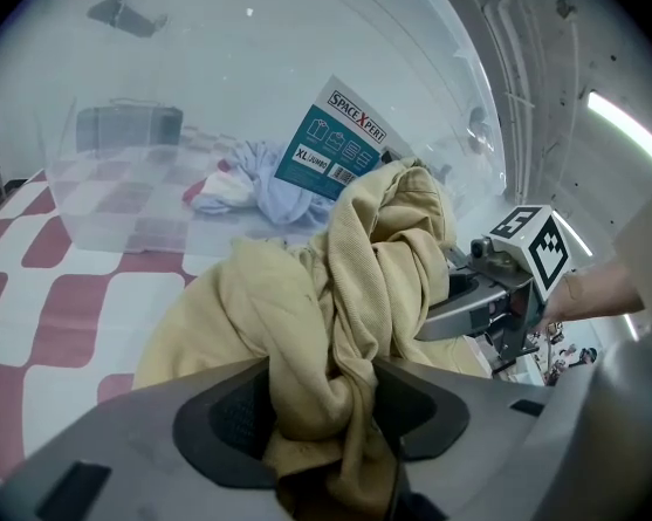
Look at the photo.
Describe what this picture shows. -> A wrist or hand-held gripper camera looks over a bunched-up beige cloth at the gripper's jaws, with a clear plastic bag bearing a SpaceXpert label behind it on a red and white checkered surface.
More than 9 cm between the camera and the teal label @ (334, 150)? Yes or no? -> yes
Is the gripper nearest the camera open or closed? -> It is closed around the fabric, which keeps its jaws from meeting fully.
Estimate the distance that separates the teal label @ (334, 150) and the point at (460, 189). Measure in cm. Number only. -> 141.4
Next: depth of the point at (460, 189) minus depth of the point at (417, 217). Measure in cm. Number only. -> 93.1
